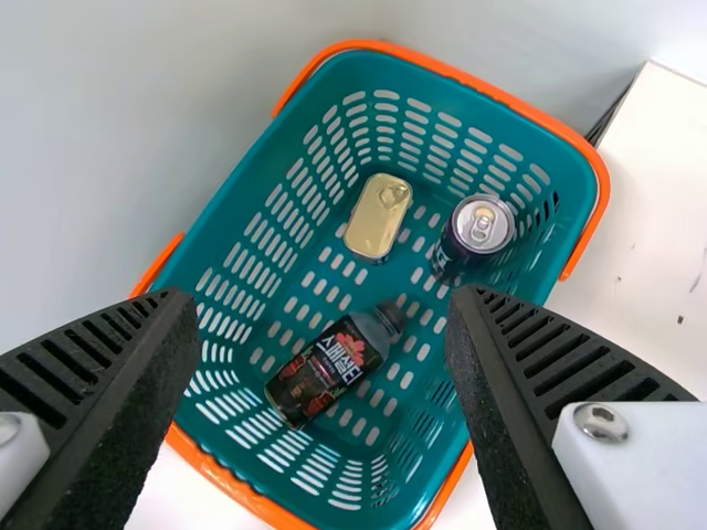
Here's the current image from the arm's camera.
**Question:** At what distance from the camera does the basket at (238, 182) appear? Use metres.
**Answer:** 0.349 m

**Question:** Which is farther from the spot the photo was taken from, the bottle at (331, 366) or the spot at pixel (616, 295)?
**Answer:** the bottle at (331, 366)

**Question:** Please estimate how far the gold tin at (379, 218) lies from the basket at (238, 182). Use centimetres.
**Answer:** 18.9 cm

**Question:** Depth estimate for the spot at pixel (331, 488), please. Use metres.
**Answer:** 0.365 m

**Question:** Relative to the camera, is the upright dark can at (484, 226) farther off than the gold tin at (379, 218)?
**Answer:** no

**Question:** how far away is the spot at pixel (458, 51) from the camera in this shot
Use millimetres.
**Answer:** 542 mm

